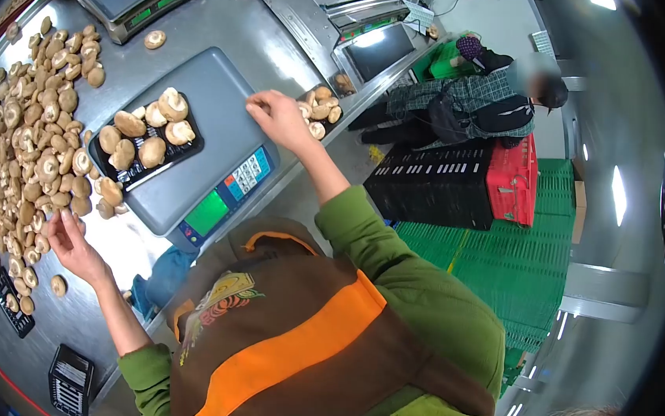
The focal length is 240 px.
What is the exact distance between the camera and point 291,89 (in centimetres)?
63.6

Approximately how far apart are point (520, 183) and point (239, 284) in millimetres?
1307

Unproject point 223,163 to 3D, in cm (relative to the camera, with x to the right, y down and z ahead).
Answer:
(-19.9, -8.2, 40.7)

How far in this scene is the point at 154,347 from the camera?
25.7 centimetres

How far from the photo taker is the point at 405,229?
1.775 metres

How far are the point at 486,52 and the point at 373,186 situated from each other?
1255mm

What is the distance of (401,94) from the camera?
1.199 meters

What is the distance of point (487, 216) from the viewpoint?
1291 millimetres

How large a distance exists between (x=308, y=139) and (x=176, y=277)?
16.21 inches

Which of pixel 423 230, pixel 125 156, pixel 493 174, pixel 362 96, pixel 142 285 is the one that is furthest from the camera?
pixel 423 230

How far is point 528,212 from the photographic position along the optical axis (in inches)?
40.75

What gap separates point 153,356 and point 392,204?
5.705ft

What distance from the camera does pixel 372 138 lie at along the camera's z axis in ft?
5.851

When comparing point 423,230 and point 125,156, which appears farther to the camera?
point 423,230

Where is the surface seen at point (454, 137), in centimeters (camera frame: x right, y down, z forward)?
(63.5, -35.9, 109.9)

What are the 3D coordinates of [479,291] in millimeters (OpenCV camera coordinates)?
(853, 470, 1137)

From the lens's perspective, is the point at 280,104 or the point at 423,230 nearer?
the point at 280,104

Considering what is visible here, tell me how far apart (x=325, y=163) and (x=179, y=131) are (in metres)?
0.259

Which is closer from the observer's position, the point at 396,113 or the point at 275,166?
the point at 275,166

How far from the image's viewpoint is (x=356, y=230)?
391mm

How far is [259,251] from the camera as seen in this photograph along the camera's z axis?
0.378 metres

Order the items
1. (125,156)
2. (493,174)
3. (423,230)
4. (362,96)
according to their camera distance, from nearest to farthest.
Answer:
1. (125,156)
2. (362,96)
3. (493,174)
4. (423,230)

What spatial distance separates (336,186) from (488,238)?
136.2 centimetres
